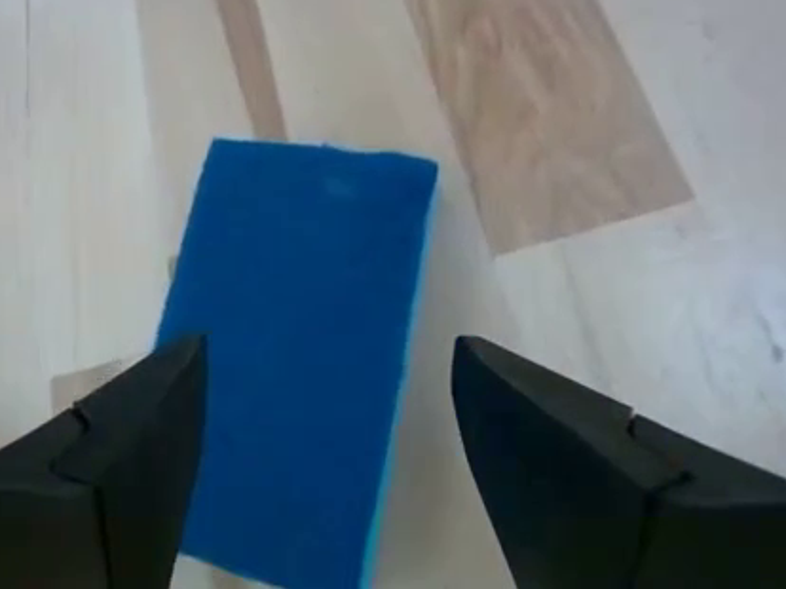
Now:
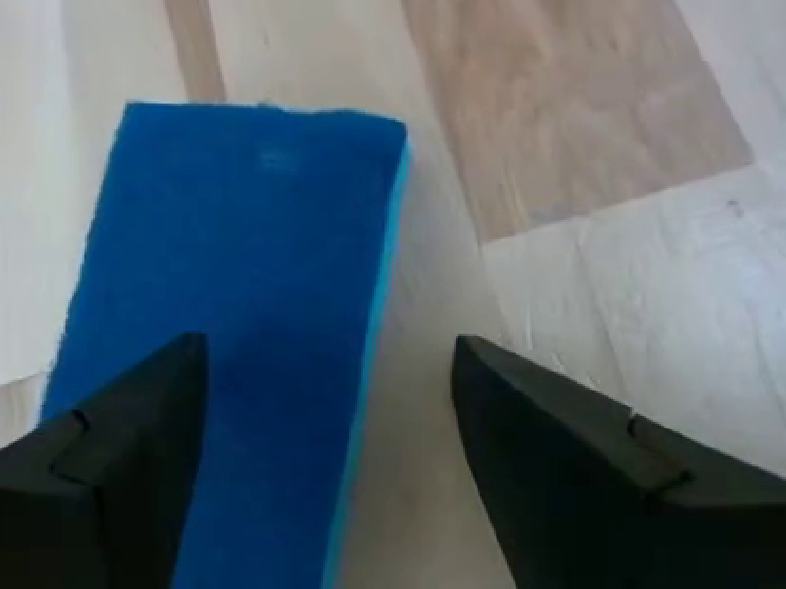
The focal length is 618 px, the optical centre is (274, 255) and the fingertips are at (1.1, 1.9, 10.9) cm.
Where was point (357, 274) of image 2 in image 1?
[400, 279]
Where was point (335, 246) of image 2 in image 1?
[382, 256]
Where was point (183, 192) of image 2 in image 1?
[260, 211]
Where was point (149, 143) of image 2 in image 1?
[231, 174]
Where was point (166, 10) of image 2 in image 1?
[234, 65]
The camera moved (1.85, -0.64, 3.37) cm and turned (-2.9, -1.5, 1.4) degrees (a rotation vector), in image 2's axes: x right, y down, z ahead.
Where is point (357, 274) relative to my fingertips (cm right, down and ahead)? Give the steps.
Same point in image 1: (400, 279)
Lens distortion: small
With the camera's turn undone = (400, 279) rotated by (2.9, 1.5, -1.4) degrees = (417, 244)
Parallax in x = 417 - 357 = 60 px
Pixels from centre = 417 - 274 = 143 px
Depth = (focal length * move right - pixels from centre * move ahead) / parallax = (618 * 1.85 - 143 * 3.37) / 60 = (1143.3 - 481.91) / 60 = 661.39 / 60 = 11.0 cm
Right of the camera = (x - centre x) * depth / focal length = (357 - 274) * 11.0 / 618 = 1.5 cm
Down from the camera = (y - centre y) * depth / focal length = (274 - 255) * 11.0 / 618 = 0.3 cm
Offset = (right, down, depth) - fingertips = (1.5, 0.3, 11.0) - (1.1, 1.9, 10.9) = (0.4, -1.6, 0.1) cm
Between the fingers? maybe
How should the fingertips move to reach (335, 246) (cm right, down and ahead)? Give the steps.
Same point in image 1: (382, 256)
Lens distortion: small
With the camera's turn undone = (382, 256) rotated by (2.9, 1.5, -1.4) degrees = (399, 222)
Parallax in x = 399 - 335 = 64 px
Pixels from centre = 399 - 274 = 125 px
Depth = (focal length * move right - pixels from centre * move ahead) / parallax = (618 * 1.85 - 125 * 3.37) / 64 = (1143.3 - 421.25) / 64 = 722.05 / 64 = 11.3 cm
Right of the camera = (x - centre x) * depth / focal length = (335 - 274) * 11.3 / 618 = 1.1 cm
Down from the camera = (y - centre y) * depth / focal length = (246 - 255) * 11.3 / 618 = -0.2 cm
Offset = (right, down, depth) - fingertips = (1.1, -0.2, 11.3) - (1.1, 1.9, 10.9) = (0.0, -2.1, 0.4) cm
Between the fingers? maybe
